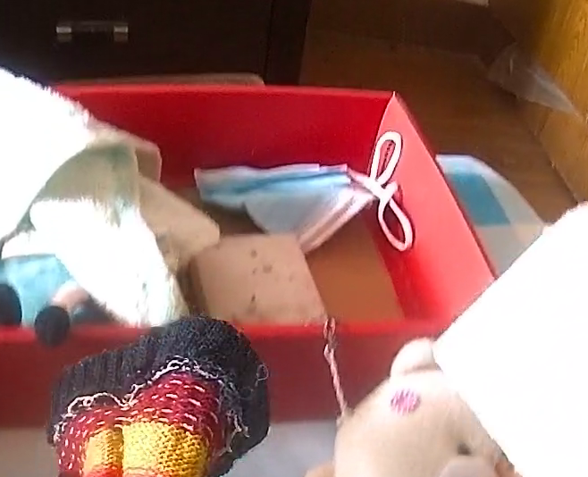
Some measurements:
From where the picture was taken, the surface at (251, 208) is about 0.372 meters away.
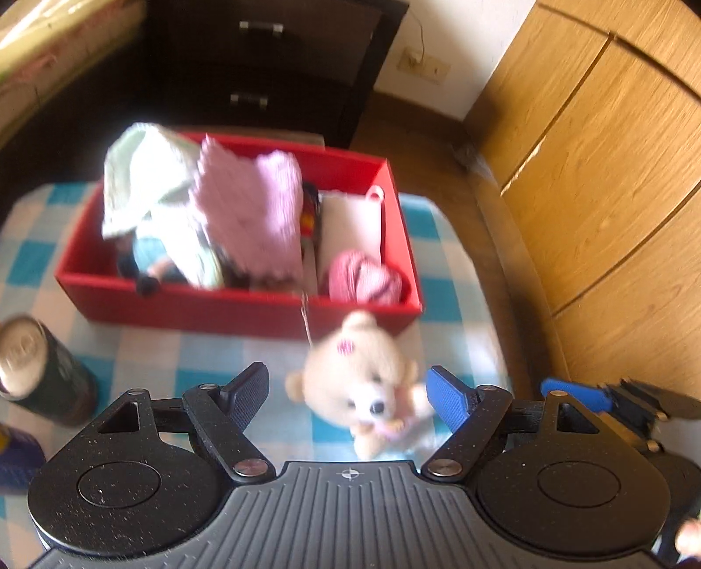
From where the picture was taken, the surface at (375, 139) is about 0.967 meters away.
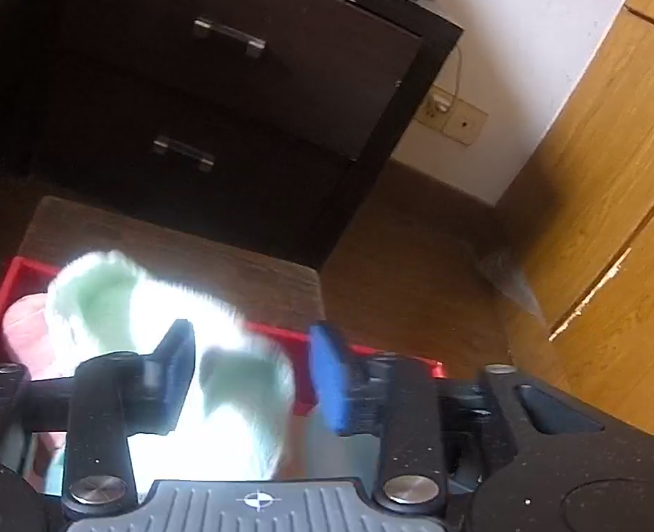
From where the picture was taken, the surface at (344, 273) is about 0.964 meters away.
